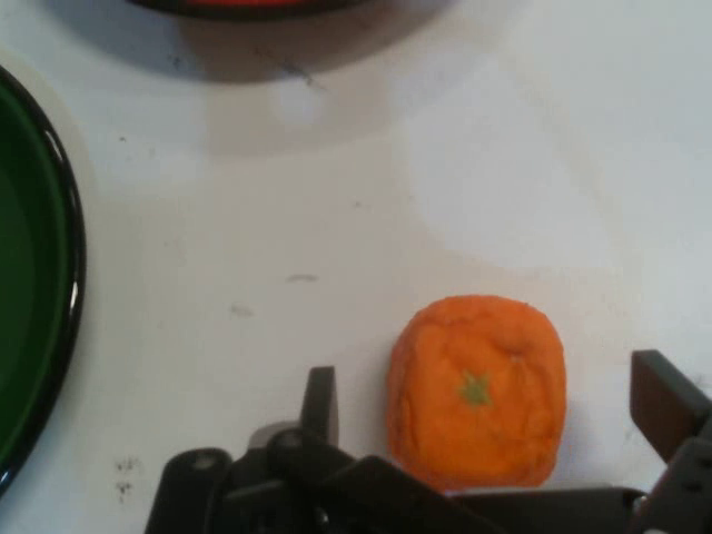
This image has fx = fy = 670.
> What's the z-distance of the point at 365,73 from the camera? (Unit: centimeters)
Roughly 26.5 cm from the viewpoint.
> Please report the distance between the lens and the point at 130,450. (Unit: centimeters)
It's 23.2 cm away.
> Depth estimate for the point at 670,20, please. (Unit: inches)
10.4 in from the camera.
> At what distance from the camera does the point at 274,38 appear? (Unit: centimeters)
I'd estimate 27.2 cm.
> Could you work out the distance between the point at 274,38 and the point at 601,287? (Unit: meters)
I'd say 0.159 m.
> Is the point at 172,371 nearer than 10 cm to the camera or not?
no
